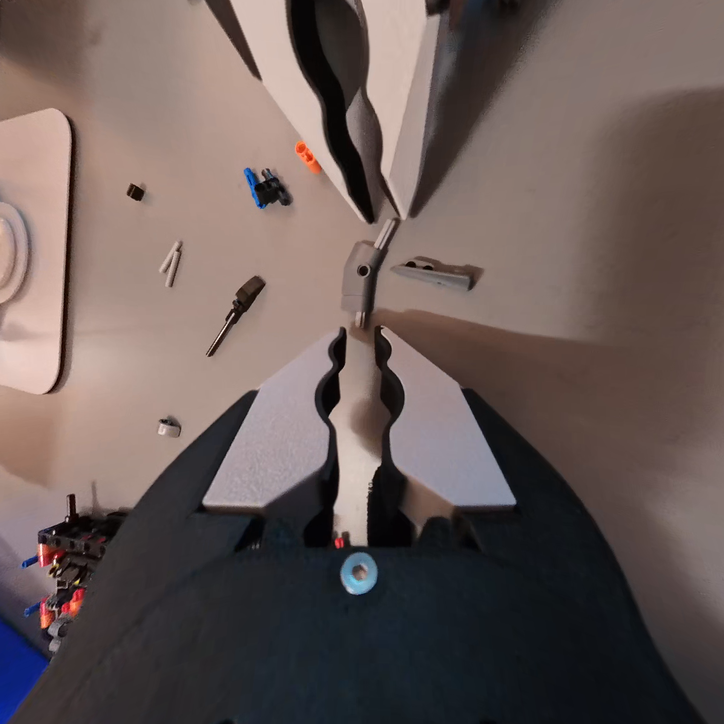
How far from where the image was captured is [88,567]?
0.630ft

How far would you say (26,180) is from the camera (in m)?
0.25

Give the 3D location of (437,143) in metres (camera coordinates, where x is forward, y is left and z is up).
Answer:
(0.143, -0.036, 0.103)

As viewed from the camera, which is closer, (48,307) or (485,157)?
(485,157)

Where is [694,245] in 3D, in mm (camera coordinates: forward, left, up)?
(112, -122, 43)

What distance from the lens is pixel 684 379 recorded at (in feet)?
0.37

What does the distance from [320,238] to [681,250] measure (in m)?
0.15

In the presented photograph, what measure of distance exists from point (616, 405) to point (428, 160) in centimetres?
13.5

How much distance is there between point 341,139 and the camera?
0.410 ft

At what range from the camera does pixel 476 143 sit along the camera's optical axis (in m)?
0.14

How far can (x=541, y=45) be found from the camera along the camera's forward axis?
127mm

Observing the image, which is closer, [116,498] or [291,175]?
[291,175]

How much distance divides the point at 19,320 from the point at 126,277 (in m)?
0.13

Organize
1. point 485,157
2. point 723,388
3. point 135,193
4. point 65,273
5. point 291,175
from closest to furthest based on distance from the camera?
point 723,388
point 485,157
point 291,175
point 135,193
point 65,273

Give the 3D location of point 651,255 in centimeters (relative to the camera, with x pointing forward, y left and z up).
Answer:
(11.6, -11.1, 4.1)

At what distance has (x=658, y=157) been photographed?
115 mm

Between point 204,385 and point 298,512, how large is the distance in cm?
15.3

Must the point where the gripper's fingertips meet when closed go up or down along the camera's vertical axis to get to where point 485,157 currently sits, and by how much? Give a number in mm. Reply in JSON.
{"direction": "up", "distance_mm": 76}

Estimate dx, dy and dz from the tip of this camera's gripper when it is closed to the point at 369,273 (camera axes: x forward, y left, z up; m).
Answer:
(-0.002, -0.004, 0.028)

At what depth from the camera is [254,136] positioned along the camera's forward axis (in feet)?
0.58

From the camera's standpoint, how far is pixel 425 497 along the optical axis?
6.6 centimetres

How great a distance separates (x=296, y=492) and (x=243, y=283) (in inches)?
5.92

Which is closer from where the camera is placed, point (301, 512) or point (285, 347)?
point (301, 512)

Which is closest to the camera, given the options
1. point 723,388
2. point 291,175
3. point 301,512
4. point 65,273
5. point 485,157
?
point 301,512

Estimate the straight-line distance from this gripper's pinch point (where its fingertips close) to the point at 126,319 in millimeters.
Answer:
182

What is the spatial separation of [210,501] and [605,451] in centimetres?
14.3

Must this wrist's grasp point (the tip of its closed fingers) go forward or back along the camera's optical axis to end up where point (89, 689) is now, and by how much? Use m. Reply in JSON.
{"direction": "back", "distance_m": 0.113}
